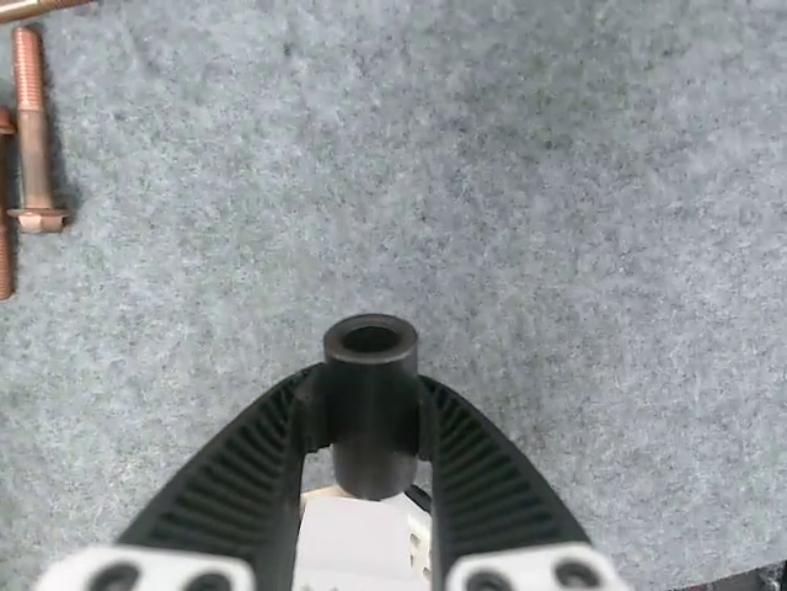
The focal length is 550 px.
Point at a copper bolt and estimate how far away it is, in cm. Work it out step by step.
Location: (39, 216)
Opposite edges: (38, 36), (38, 232)
Apparent size = 232 - 36 = 196 px
Real size: about 7.4 cm
Distance from the camera = focal length * real size / apparent size = 550 * 7.4 / 196 = 20.8 cm
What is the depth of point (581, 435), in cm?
24.8
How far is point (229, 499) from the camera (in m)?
0.09
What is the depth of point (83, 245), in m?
0.23
